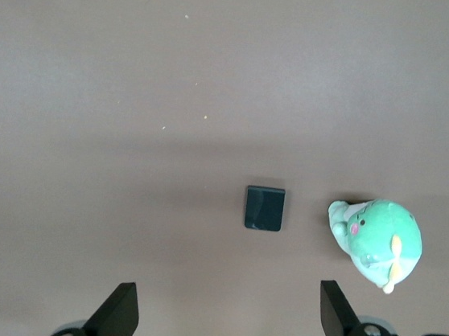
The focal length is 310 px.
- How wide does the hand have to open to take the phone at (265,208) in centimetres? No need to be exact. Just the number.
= 7
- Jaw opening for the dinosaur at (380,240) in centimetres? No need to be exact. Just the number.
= 11
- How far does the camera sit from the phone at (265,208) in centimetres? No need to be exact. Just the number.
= 60
